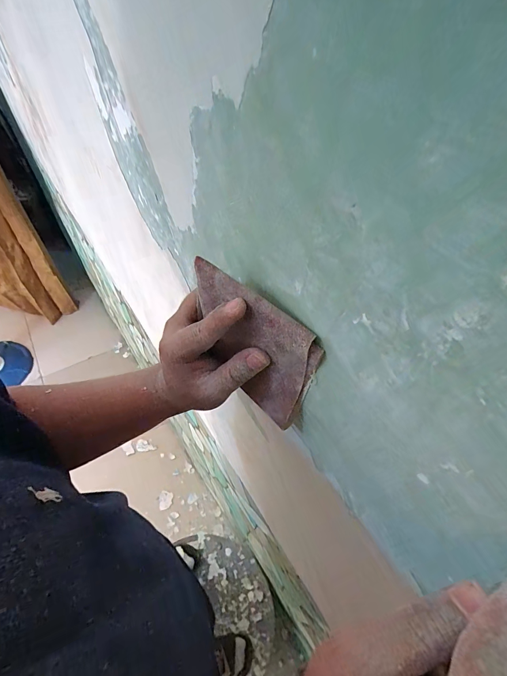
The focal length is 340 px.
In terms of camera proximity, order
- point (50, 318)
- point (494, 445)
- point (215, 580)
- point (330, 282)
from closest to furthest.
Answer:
1. point (494, 445)
2. point (330, 282)
3. point (215, 580)
4. point (50, 318)

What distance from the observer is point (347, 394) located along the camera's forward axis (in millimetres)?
215

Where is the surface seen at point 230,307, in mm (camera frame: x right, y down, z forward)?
(-15, -20, 231)

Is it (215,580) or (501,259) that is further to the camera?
(215,580)

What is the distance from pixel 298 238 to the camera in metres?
0.19

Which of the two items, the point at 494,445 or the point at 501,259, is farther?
the point at 494,445

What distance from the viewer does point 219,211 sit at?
0.25 m

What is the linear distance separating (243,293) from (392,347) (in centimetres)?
10.3

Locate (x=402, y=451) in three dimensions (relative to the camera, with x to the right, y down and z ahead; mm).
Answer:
(85, 64, 195)

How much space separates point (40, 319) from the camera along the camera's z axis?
7.397 feet

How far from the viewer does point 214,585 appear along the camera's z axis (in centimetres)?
120.9

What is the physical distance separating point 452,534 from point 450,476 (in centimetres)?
4.2

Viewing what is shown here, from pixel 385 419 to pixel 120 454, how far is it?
1.90 m

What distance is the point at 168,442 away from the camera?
1857 millimetres

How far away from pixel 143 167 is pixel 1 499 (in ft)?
1.03

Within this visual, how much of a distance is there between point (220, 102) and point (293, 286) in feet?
0.36

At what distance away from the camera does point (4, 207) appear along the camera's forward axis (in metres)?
1.72

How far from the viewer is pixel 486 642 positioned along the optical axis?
0.432ft

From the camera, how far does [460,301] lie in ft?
0.41

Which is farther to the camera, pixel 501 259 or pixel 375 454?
pixel 375 454

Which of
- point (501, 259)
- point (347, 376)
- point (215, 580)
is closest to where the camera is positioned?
point (501, 259)

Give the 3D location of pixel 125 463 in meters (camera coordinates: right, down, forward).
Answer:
(-0.677, 0.662, 1.805)
